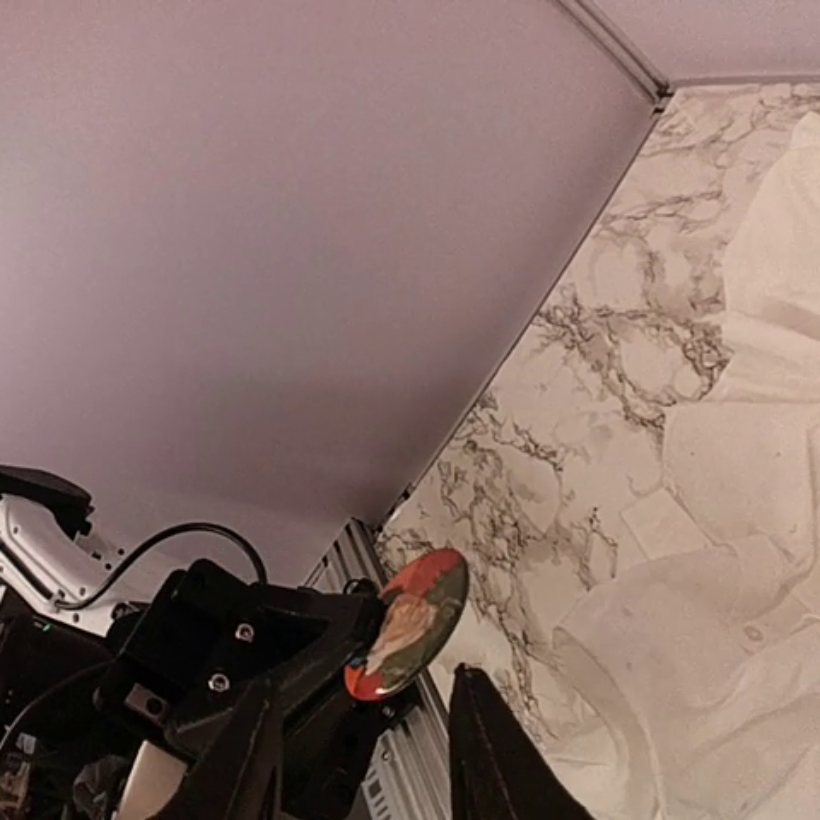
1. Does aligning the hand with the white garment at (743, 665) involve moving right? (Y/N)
Y.
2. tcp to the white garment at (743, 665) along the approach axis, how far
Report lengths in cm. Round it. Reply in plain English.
Depth-wise, along the approach, the white garment at (743, 665) lies in front of the fingers by 7 cm.
